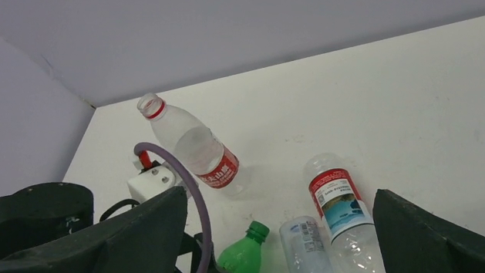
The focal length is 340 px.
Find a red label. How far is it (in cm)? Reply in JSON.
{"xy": [219, 177], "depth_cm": 51.7}
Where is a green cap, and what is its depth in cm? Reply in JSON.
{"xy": [257, 229], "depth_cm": 48.1}
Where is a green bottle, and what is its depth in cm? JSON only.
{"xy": [239, 260], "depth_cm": 44.8}
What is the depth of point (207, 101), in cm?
74.0
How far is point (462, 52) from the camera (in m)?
0.561
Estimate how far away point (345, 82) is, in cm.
62.3
